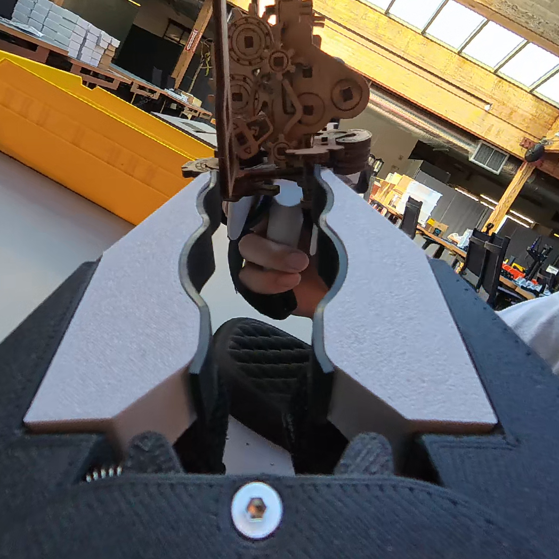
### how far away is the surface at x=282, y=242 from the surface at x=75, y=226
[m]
~0.240 m

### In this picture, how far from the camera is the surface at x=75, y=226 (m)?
~0.408 m

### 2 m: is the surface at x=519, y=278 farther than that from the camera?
yes

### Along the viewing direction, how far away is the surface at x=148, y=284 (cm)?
~8.9 cm

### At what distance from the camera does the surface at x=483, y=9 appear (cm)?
~380.4 cm

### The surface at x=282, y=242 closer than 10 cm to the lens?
no

